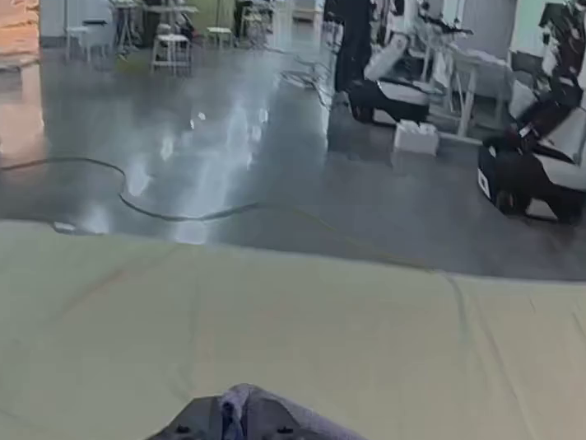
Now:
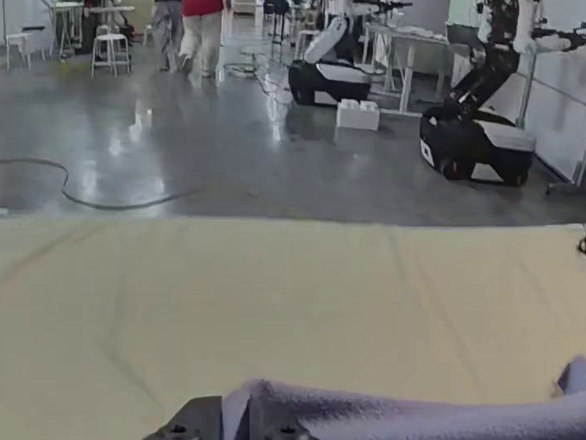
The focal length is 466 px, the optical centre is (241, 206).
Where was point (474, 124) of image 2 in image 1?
[533, 158]
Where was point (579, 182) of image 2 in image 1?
out of view
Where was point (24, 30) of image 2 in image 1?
[85, 23]
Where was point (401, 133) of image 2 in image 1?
[459, 160]
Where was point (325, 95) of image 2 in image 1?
[384, 114]
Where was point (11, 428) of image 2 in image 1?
out of view
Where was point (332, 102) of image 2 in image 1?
[391, 122]
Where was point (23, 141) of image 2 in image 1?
[79, 138]
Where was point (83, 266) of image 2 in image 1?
[152, 298]
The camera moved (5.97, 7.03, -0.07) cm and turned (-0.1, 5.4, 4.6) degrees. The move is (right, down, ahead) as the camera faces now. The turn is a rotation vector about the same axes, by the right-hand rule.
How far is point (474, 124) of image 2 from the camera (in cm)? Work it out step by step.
Same point in image 1: (533, 158)
Lens distortion: too large to triangulate
Depth by eye: about 246.5 cm
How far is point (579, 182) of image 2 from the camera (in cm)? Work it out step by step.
Same point in image 1: out of view, so can't triangulate
Depth by eye: about 243.1 cm
